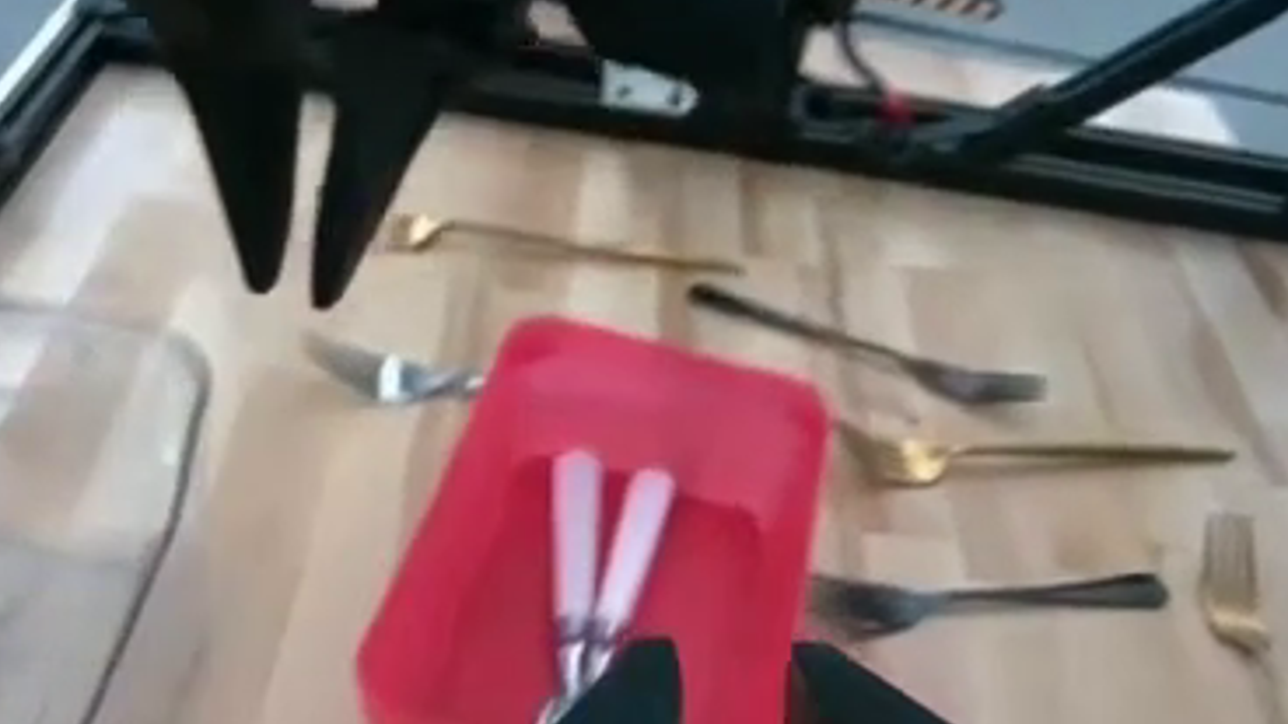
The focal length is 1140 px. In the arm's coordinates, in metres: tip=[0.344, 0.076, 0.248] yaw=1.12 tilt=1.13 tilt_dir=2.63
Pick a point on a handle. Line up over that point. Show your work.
Handle: at (1132, 589)
Going straight down, the gripper lands: below the picture
Gap right in the picture ≈ 0.234 m
Gap up in the picture ≈ 0.243 m
Picture right, in the arm's axes = (cos(yaw), sin(yaw)) = (cos(1.12), sin(1.12)) = (0.436, 0.900)
Picture up, in the arm's axes = (-sin(yaw), cos(yaw)) = (-0.900, 0.436)
Move = gap right × picture right + gap up × picture up = 0.234 × (0.436, 0.900) + 0.243 × (-0.900, 0.436) = (-0.117, 0.317) m
Goal = tip + move = (0.344, 0.076) + (-0.117, 0.317) = (0.227, 0.393) m
Length of the move = √((-0.117)² + 0.317²) = 0.338 m
Already lined up (within 0.02 m)? 0.338 ≥ 0.02, so no
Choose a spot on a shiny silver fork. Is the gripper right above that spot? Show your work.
Shiny silver fork: at (386, 375)
Going straight down, the gripper lands: below the picture
Gap right in the picture ≈ -0.086 m
Gap up in the picture ≈ 0.312 m
Picture right, in the arm's axes = (cos(yaw), sin(yaw)) = (cos(1.12), sin(1.12)) = (0.436, 0.900)
Picture up, in the arm's axes = (-sin(yaw), cos(yaw)) = (-0.900, 0.436)
Move = gap right × picture right + gap up × picture up = -0.086 × (0.436, 0.900) + 0.312 × (-0.900, 0.436) = (-0.318, 0.059) m
Goal = tip + move = (0.344, 0.076) + (-0.318, 0.059) = (0.026, 0.135) m
Length of the move = √((-0.318)² + 0.059²) = 0.323 m
Lined up (within 0.02 m)? 0.323 ≥ 0.02, so no
